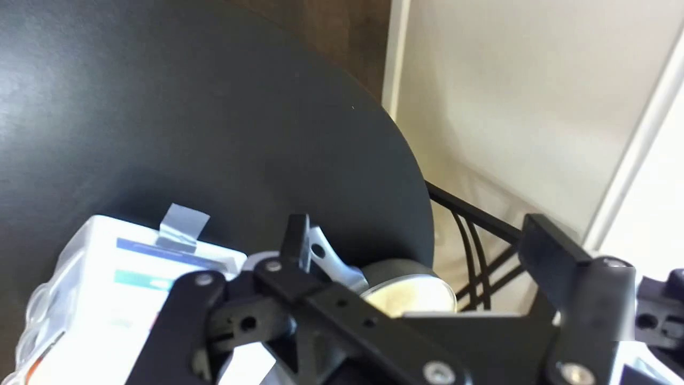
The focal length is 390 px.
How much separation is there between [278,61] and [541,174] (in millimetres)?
600

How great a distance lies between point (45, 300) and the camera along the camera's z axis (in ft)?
1.279

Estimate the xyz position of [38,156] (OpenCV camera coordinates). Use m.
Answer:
(-0.300, -0.037, 0.386)

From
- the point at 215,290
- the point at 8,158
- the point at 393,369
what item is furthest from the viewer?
the point at 8,158

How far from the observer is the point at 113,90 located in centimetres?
38.3

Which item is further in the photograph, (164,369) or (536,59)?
(536,59)

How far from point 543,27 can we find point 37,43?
74.4 cm

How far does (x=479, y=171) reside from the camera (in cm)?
94.1

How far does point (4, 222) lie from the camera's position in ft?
1.323

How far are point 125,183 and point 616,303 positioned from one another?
0.457 m

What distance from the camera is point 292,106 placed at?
18.17 inches

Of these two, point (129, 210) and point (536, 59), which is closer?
point (129, 210)

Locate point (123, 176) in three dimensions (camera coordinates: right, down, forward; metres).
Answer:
(-0.240, -0.019, 0.427)

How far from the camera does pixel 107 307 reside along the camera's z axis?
1.103ft

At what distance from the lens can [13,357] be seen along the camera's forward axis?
48.2 cm

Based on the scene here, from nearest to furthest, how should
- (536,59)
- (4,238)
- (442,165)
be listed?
(4,238)
(536,59)
(442,165)

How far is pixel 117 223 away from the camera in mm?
436

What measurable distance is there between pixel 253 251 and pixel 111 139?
226 millimetres

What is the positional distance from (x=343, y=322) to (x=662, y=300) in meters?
0.094

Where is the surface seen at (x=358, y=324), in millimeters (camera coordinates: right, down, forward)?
(3, 28, 85)

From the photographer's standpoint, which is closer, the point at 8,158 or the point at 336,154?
the point at 8,158

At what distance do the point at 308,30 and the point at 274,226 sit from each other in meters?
0.693

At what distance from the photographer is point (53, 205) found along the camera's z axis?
0.414m
